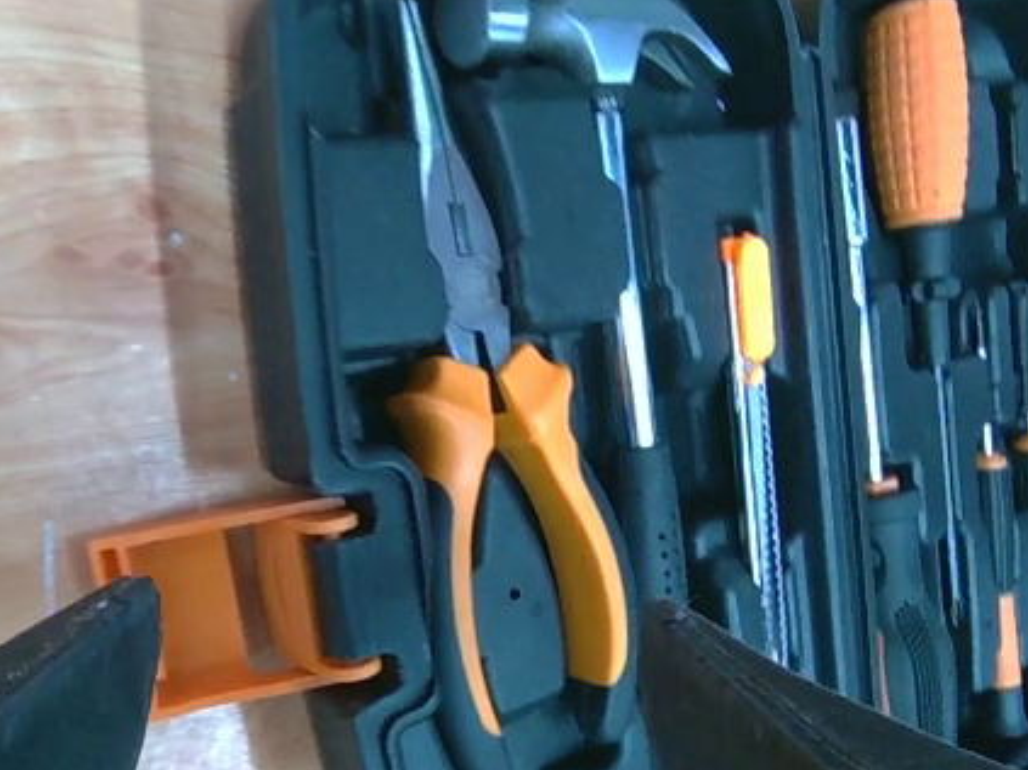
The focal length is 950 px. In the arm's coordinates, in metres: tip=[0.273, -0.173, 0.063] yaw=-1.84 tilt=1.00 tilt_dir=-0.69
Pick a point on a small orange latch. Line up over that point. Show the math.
Small orange latch: at (215, 664)
Going straight down, the gripper lands at: (308, 588)
Error right in the picture ≈ -0.010 m
Error up in the picture ≈ -0.017 m
Picture right, in the arm's axes = (cos(yaw), sin(yaw)) = (cos(-1.84), sin(-1.84)) = (-0.266, -0.964)
Picture up, in the arm's axes = (-sin(yaw), cos(yaw)) = (0.964, -0.266)
Move = error right × picture right + error up × picture up = -0.010 × (-0.266, -0.964) + (-0.017) × (0.964, -0.266) = (-0.014, 0.014) m
Goal = tip + move = (0.273, -0.173) + (-0.014, 0.014) = (0.259, -0.159) m
Length of the move = √((-0.014)² + 0.014²) = 0.01980 m
Lined up before moving (within 0.02 m)? 0.01980 < 0.02, so yes
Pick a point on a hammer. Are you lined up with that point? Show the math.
Hammer: at (586, 20)
Going straight down, the gripper lands at: (308, 588)
Error right in the picture ≈ 0.060 m
Error up in the picture ≈ 0.119 m
Picture right, in the arm's axes = (cos(yaw), sin(yaw)) = (cos(-1.84), sin(-1.84)) = (-0.266, -0.964)
Picture up, in the arm's axes = (-sin(yaw), cos(yaw)) = (0.964, -0.266)
Move = error right × picture right + error up × picture up = 0.060 × (-0.266, -0.964) + 0.119 × (0.964, -0.266) = (0.099, -0.089) m
Goal = tip + move = (0.273, -0.173) + (0.099, -0.089) = (0.372, -0.262) m
Length of the move = √(0.099² + (-0.089)²) = 0.133 m
Lined up (within 0.02 m)? 0.133 ≥ 0.02, so no
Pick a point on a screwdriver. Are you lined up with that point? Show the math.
Screwdriver: at (914, 54)
Going straight down, the gripper lands at: (308, 588)
Error right in the picture ≈ 0.180 m
Error up in the picture ≈ 0.143 m
Picture right, in the arm's axes = (cos(yaw), sin(yaw)) = (cos(-1.84), sin(-1.84)) = (-0.266, -0.964)
Picture up, in the arm's axes = (-sin(yaw), cos(yaw)) = (0.964, -0.266)
Move = error right × picture right + error up × picture up = 0.180 × (-0.266, -0.964) + 0.143 × (0.964, -0.266) = (0.090, -0.212) m
Goal = tip + move = (0.273, -0.173) + (0.090, -0.212) = (0.363, -0.385) m
Length of the move = √(0.090² + (-0.212)²) = 0.230 m
Lined up (within 0.02 m)? 0.230 ≥ 0.02, so no
